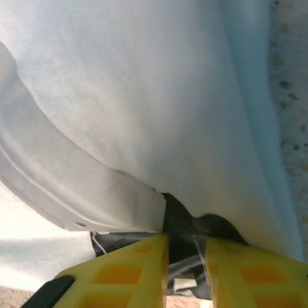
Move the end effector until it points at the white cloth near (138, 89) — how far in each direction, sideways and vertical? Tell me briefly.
Roughly 1.5 centimeters to the left and 5.5 centimeters up.
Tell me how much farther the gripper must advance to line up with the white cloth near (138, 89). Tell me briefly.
Approximately 0.8 centimeters.
